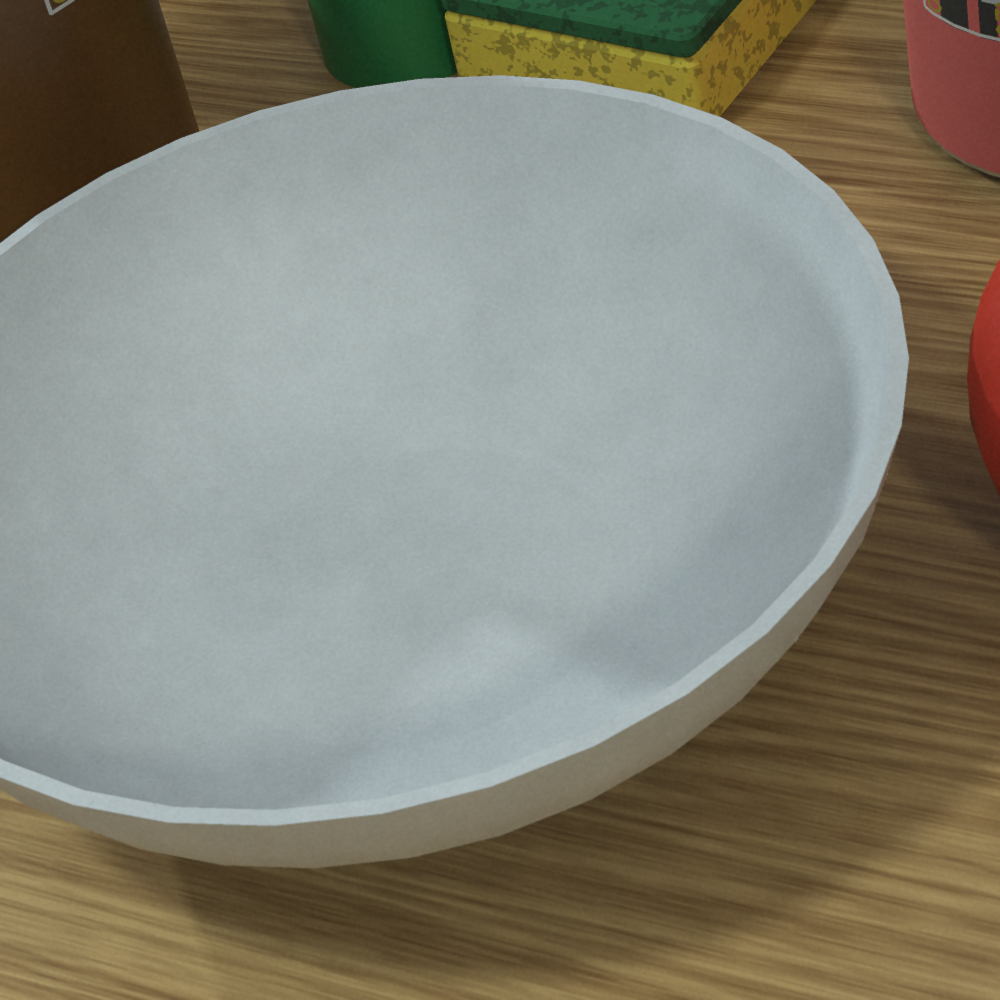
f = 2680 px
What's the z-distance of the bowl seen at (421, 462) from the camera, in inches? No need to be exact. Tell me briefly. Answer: Maybe 21 in.
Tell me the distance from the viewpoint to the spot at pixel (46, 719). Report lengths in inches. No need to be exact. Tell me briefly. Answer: Approximately 18 in.
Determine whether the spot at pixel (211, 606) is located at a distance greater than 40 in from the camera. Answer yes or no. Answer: No
